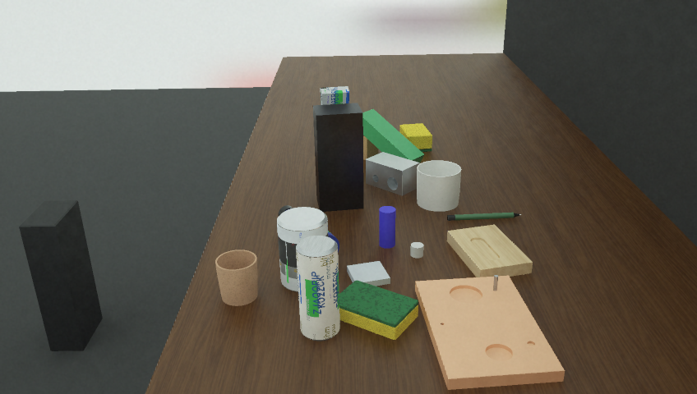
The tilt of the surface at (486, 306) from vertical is 90 deg.
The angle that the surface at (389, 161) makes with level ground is 1 deg.
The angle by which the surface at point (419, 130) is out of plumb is 90 deg.
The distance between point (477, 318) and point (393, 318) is 115mm.
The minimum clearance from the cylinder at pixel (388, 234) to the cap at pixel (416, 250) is 36mm.
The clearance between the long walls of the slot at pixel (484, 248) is 24mm.
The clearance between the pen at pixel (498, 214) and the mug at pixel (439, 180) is 32mm.
